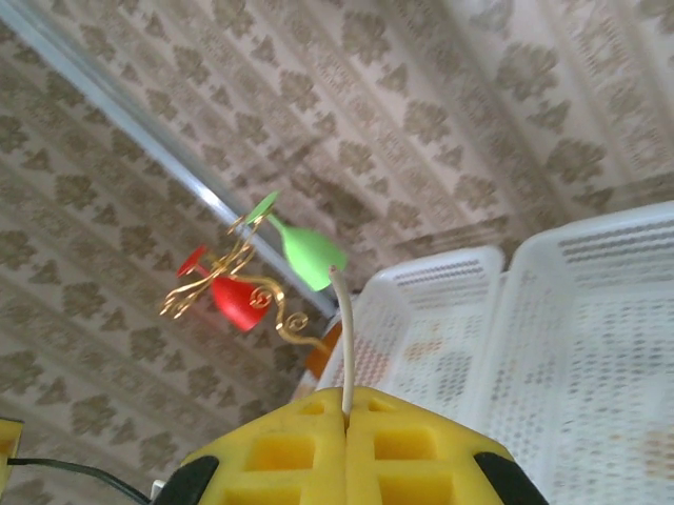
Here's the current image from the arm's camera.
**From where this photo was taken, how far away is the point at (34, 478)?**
62.3 centimetres

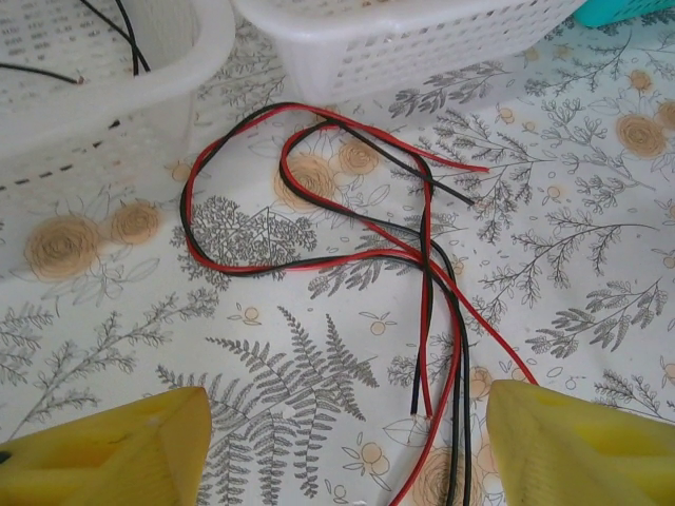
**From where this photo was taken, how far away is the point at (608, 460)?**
6.0 centimetres

